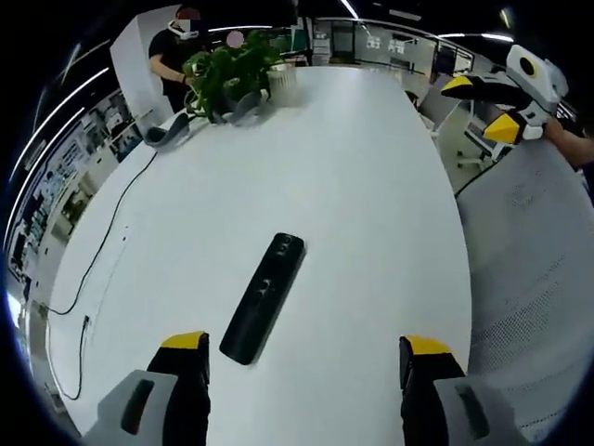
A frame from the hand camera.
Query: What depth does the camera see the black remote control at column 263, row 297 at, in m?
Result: About 0.192 metres.
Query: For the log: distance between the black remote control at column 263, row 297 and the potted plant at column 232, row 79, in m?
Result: Best guess: 0.572 metres.
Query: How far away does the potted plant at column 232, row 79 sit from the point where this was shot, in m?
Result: That's 0.388 metres.
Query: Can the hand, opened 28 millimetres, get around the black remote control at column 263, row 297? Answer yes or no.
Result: no
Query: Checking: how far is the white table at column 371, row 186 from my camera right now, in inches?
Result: 11.0 inches.
